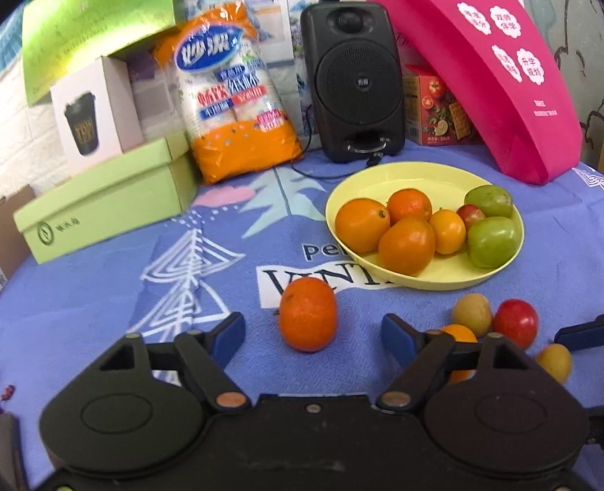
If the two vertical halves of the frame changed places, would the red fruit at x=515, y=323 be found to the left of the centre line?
Yes

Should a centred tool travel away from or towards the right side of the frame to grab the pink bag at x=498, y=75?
Towards

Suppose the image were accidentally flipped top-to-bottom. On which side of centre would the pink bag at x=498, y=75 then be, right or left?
Right

